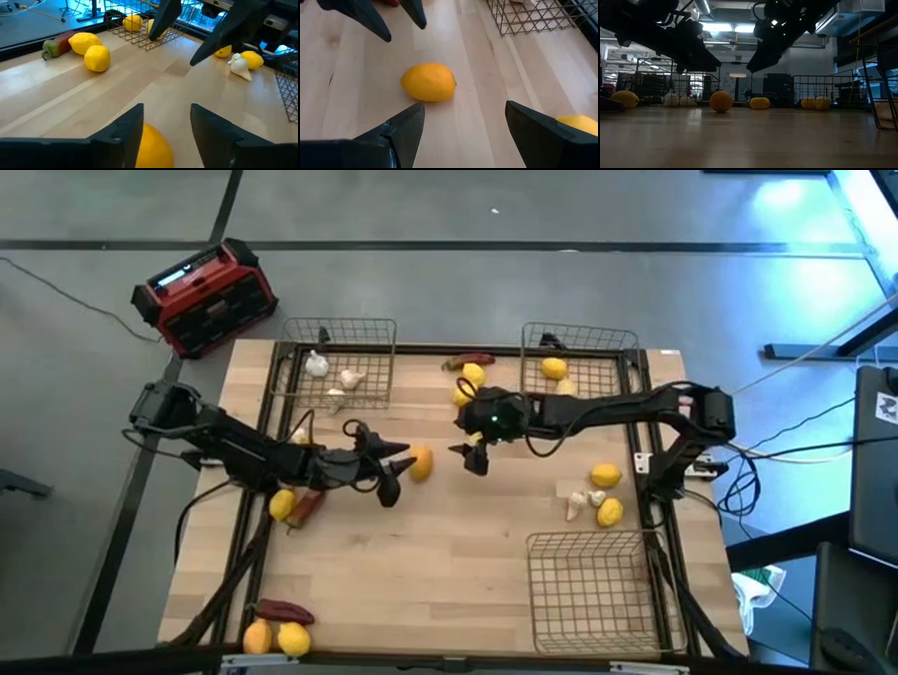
Prompt: How far do I need to slide sideways to line up with the fruit seen at <428, 81> (cm)? Answer in JSON. Positive means right.
Response: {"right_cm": -3.7}

Prompt: What's the approach distance from the fingertips to the fruit seen at <428, 81> (cm)? Answer in JSON.
Response: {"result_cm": 8.9}

